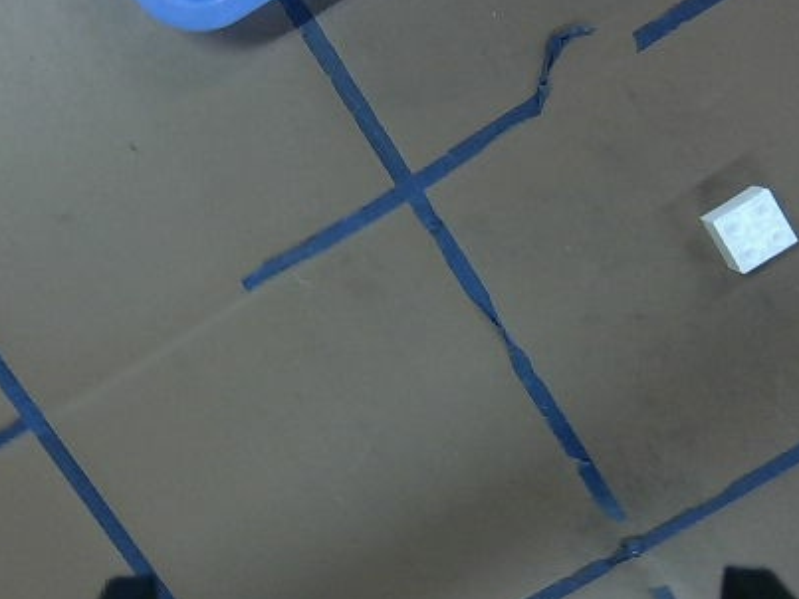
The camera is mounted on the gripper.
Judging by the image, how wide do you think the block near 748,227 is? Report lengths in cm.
Probably around 3.6 cm.

